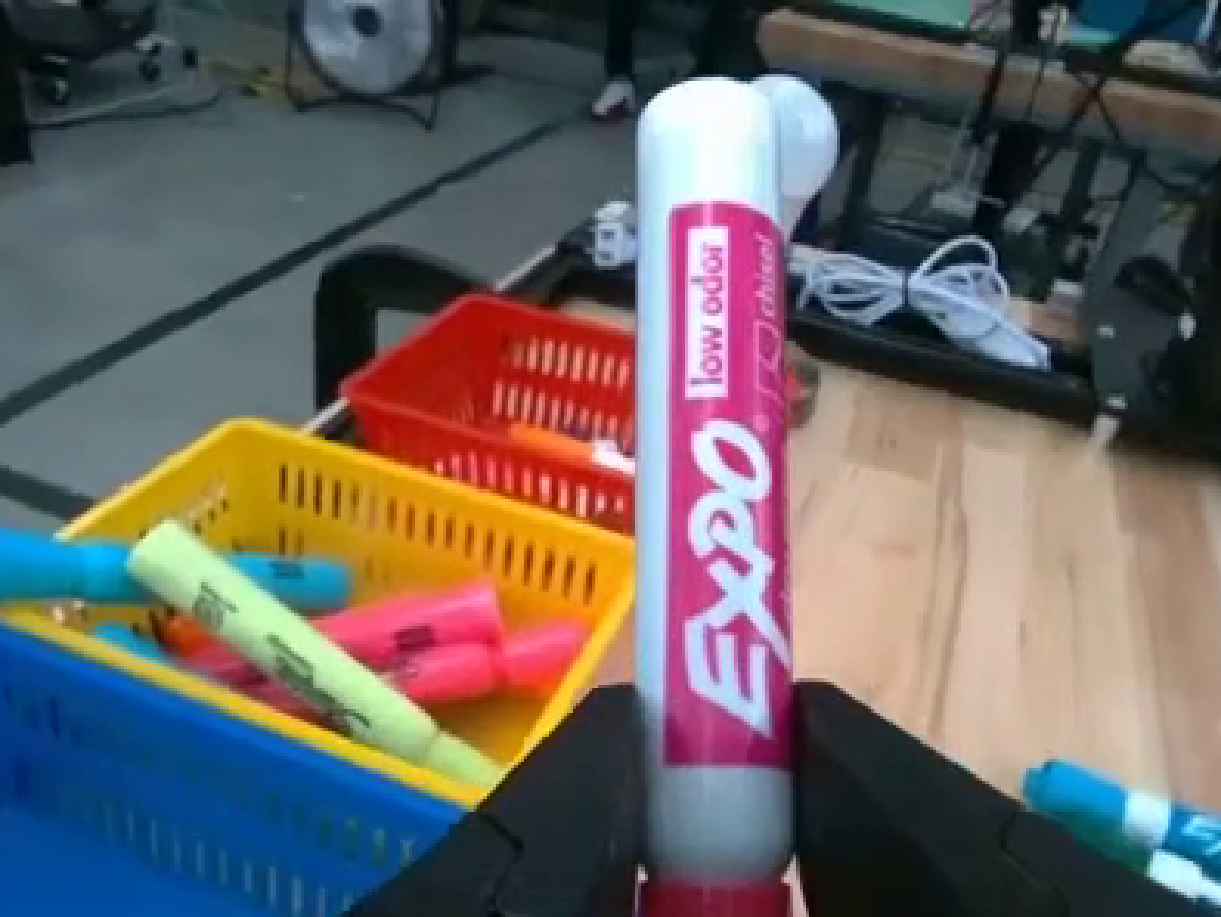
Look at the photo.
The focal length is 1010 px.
How much is the width of the pink-labelled white marker located at (717, 655)? Tell me briefly.
Approximately 1.6 centimeters.

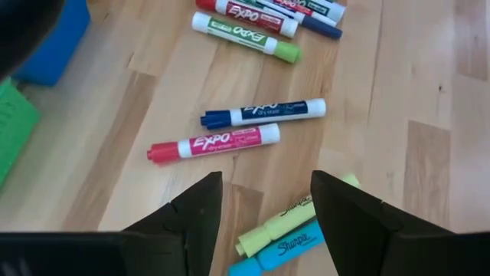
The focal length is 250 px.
How much is the width of the pink marker located at (261, 135)? Tell me briefly.
Approximately 1.7 centimeters.

